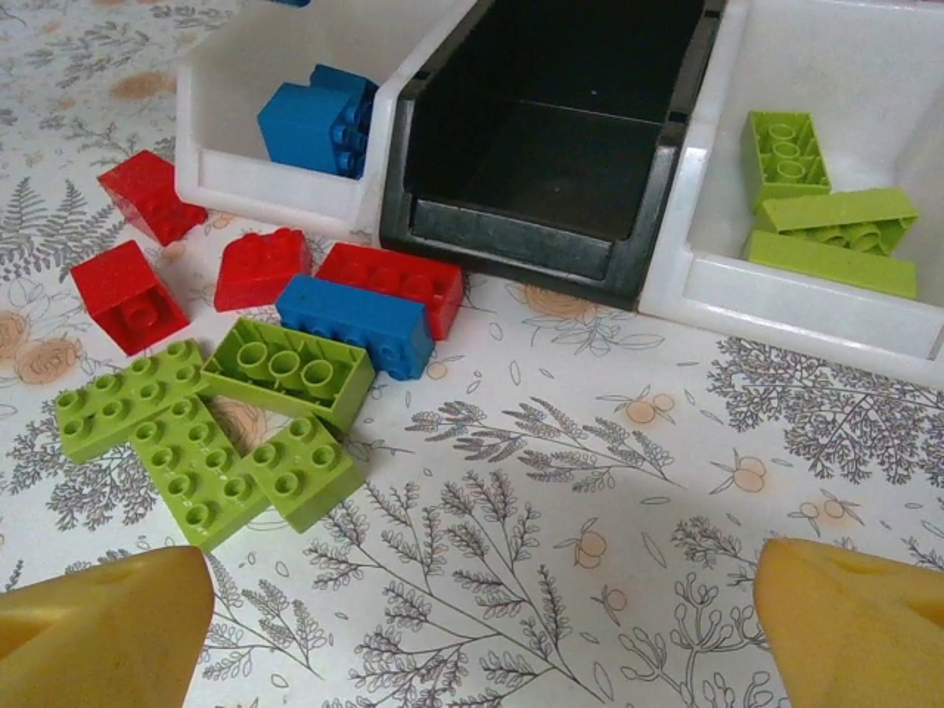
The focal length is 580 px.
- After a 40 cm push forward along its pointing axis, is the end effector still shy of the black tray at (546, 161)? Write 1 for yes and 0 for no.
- 0
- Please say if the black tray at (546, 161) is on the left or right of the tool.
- Right
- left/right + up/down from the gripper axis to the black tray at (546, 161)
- Right by 4.2 cm and up by 3.1 cm
